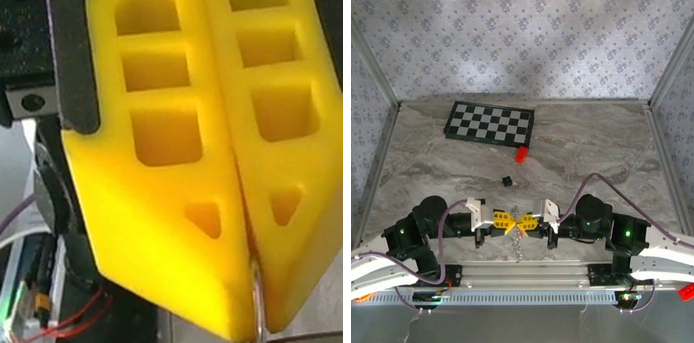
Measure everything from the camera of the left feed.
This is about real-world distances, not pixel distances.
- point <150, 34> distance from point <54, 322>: 38.6 centimeters
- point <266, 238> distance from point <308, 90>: 2.7 centimeters
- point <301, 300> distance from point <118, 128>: 4.1 centimeters
